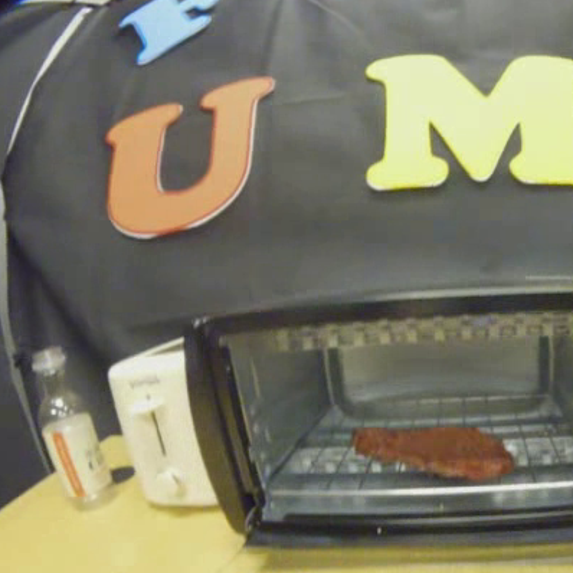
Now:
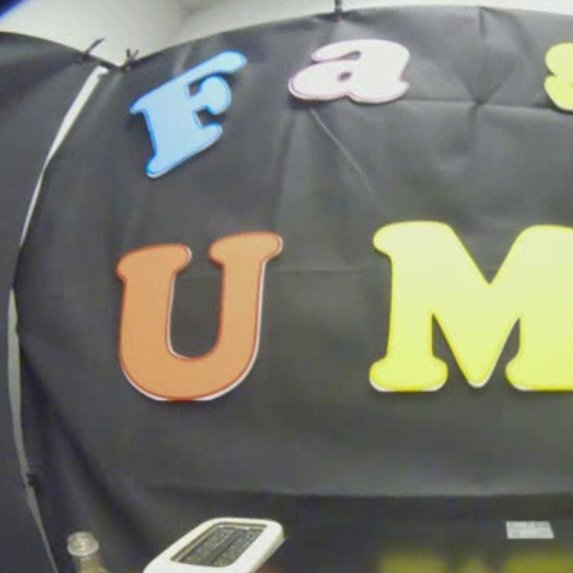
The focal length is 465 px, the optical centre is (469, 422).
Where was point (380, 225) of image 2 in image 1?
[372, 60]
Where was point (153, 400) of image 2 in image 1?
[140, 240]
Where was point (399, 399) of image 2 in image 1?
[398, 197]
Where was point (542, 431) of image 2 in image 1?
[551, 223]
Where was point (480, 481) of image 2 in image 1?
[488, 269]
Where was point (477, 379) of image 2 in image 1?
[480, 174]
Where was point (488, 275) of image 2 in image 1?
[485, 91]
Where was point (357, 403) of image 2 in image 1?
[354, 206]
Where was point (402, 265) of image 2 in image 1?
[396, 87]
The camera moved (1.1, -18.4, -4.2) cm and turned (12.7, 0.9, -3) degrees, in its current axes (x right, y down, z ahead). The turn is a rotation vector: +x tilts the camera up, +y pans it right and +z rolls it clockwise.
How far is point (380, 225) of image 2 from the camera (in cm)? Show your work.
Match in image 1: (372, 60)
Lens distortion: too large to triangulate
Estimated depth ≈ 64.4 cm
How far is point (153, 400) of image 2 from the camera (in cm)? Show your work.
Match in image 1: (140, 240)
Lens distortion: too large to triangulate
Estimated depth ≈ 62.1 cm
